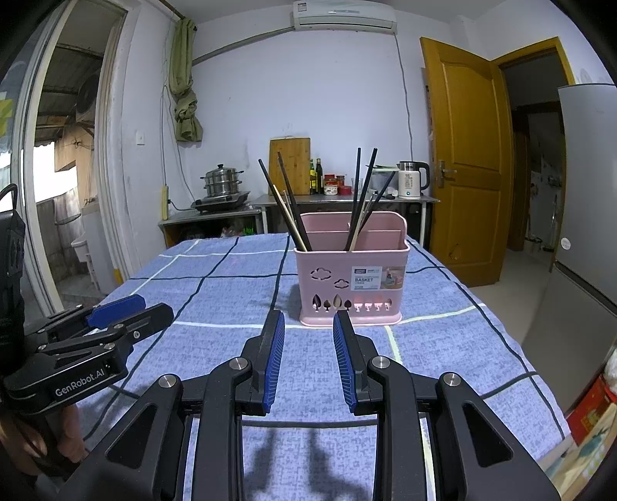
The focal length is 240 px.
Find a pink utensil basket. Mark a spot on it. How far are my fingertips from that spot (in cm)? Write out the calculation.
Where the fingertips would meet: at (308, 325), depth ≈ 12.9 cm
Pink utensil basket: at (363, 280), depth ≈ 29.1 cm
Forward = object depth - fingertip depth = 29.1 - 12.9 = 16.2 cm
Right of the fingertips ≈ 6.9 cm
Down from the fingertips ≈ -1.0 cm
Total distance = sqrt(forward^2 + right^2 + down^2) = sqrt(16.2^2 + 6.9^2 + (-1.0)^2) = 17.6 cm
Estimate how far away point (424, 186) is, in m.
1.294
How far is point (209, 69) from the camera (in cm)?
137.5
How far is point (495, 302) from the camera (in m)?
1.371
